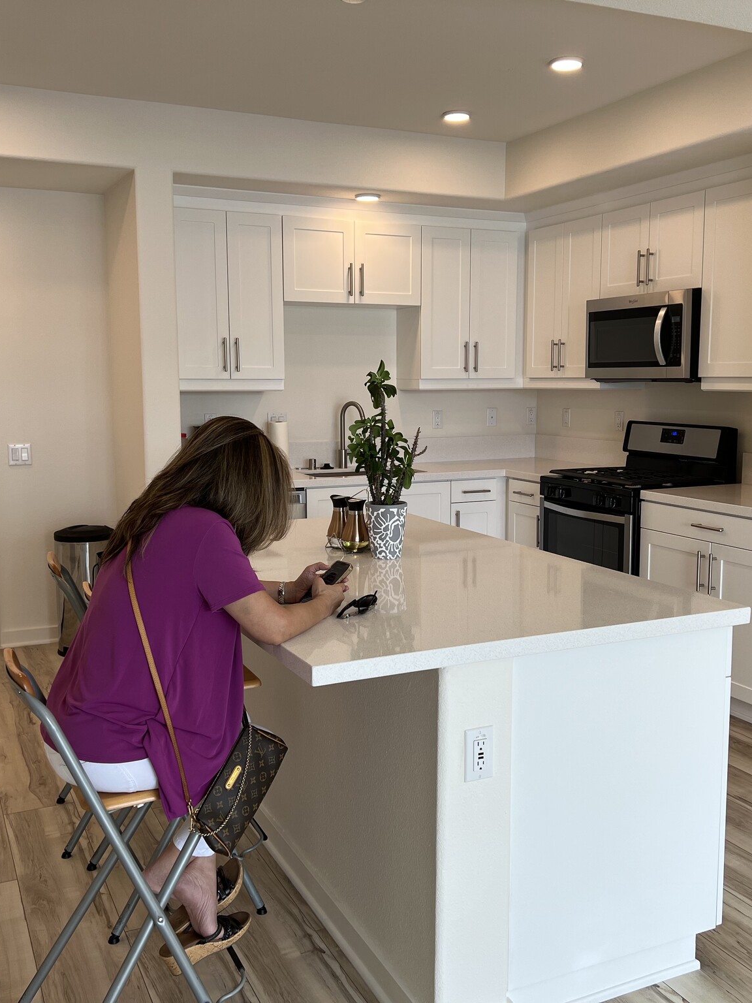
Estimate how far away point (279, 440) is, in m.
5.051
